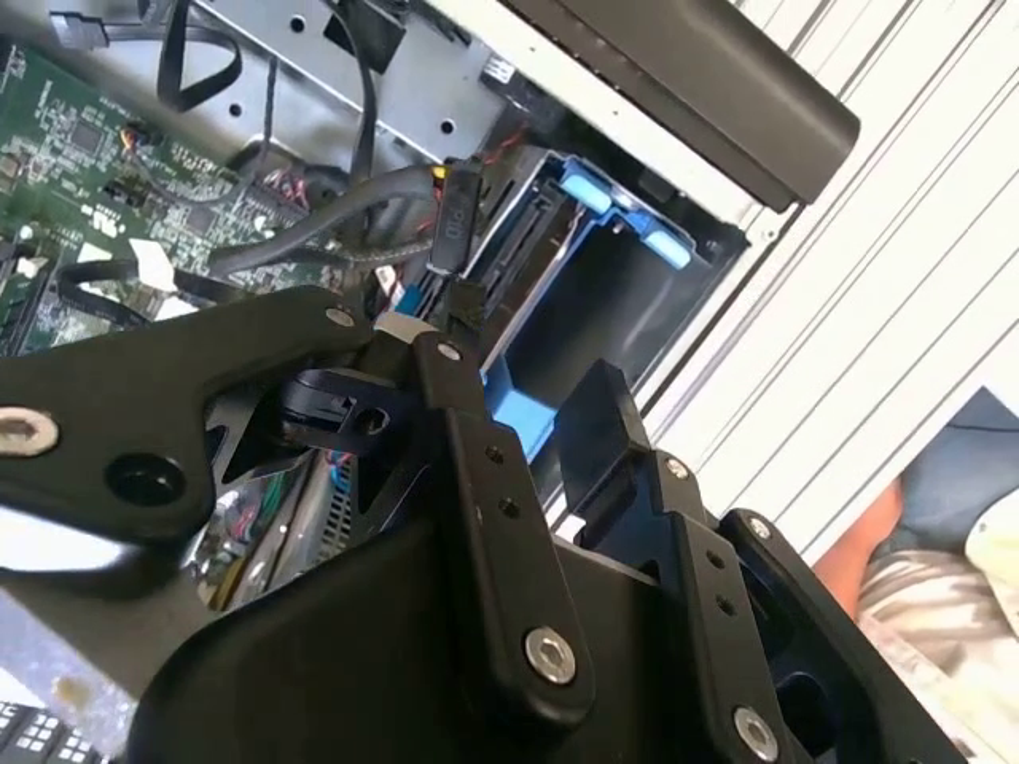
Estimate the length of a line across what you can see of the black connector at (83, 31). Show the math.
True size ≈ 2.0 cm
Edges: (56, 31), (105, 31)
Apparent size = 105 - 56 = 49 px
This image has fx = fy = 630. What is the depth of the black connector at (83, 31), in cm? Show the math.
Depth = focal length × true size / apparent size = 630 × 2.0 / 49 = 25.7 cm
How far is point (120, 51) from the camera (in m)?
0.29
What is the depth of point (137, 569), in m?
0.06
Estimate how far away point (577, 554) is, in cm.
9.0
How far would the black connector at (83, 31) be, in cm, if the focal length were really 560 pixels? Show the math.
Depth = focal length × true size / apparent size = 560 × 2.0 / 49 = 22.9 cm
